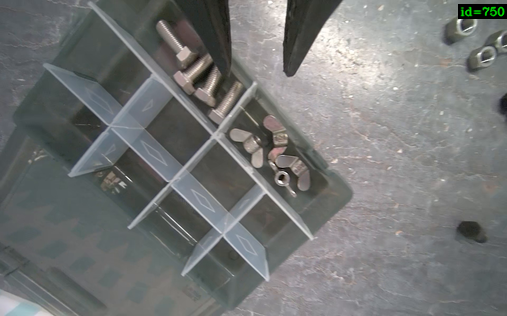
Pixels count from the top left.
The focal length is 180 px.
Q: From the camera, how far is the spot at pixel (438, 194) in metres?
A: 0.251
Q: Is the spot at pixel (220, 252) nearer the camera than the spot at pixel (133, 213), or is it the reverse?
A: spot at pixel (133, 213)
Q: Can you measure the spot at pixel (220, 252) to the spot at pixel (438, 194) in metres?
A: 0.318
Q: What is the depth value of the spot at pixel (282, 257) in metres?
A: 0.206
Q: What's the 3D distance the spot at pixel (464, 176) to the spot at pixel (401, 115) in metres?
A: 0.128
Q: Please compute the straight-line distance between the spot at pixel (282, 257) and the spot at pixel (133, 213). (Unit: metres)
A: 0.176
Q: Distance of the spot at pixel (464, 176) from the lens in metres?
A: 0.248
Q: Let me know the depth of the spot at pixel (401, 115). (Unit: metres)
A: 0.231
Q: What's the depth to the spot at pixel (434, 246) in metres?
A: 0.265
